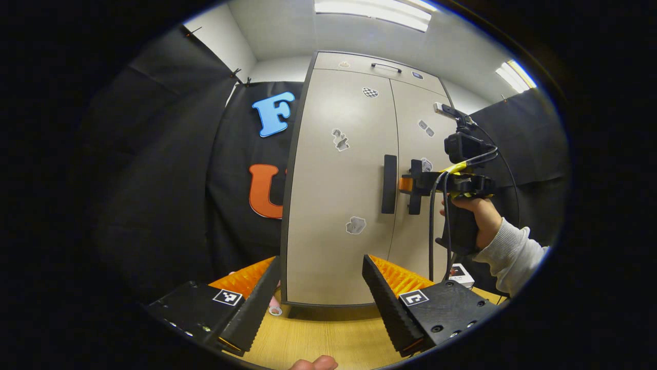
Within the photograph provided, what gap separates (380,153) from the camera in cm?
35.7

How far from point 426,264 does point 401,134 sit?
1.306 ft

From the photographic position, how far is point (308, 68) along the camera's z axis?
0.37 meters

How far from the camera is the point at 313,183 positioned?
346 mm

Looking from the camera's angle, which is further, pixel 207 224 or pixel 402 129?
pixel 207 224

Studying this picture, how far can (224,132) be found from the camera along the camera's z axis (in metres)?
0.74

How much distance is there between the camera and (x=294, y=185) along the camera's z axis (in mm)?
343

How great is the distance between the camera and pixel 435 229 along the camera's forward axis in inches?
13.74

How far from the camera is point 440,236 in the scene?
0.35 metres

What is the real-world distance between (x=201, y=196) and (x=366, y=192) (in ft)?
2.45

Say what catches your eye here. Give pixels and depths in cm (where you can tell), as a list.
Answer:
- small bar handle [385,67]
- beige double-door shoe cabinet [339,205]: 34.6 cm
- small box [458,272]

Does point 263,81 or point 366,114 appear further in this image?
point 263,81

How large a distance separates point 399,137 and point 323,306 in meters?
0.53

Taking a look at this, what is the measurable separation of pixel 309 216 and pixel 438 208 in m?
0.32

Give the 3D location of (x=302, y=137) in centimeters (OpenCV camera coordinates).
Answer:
(-5.7, -12.8, 35.1)

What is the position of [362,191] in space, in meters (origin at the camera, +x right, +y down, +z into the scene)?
(0.077, 0.009, 0.350)

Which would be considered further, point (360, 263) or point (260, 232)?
point (260, 232)

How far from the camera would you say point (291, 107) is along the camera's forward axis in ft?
2.71
